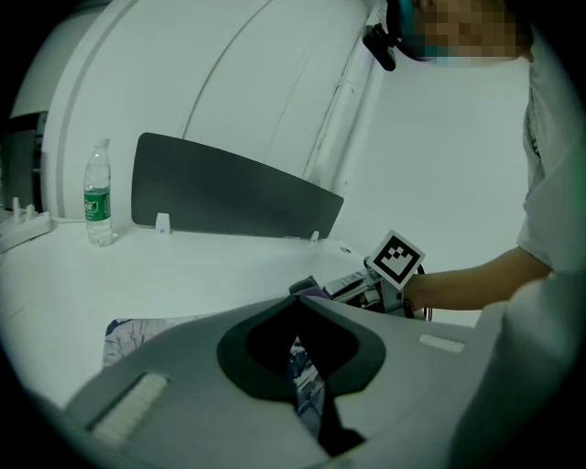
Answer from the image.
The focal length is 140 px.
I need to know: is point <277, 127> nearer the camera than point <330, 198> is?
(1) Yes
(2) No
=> (1) Yes
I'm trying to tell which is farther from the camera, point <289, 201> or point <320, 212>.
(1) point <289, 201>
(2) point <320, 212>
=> (2) point <320, 212>
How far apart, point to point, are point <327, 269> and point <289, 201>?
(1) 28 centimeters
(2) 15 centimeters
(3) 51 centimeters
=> (1) 28 centimeters
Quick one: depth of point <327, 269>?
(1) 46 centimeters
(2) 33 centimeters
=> (1) 46 centimeters
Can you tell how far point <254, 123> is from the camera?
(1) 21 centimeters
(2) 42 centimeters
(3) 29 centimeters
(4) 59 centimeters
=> (2) 42 centimeters
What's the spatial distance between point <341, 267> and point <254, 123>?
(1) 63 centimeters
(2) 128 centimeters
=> (1) 63 centimeters
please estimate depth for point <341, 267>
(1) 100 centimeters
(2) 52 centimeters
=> (2) 52 centimeters
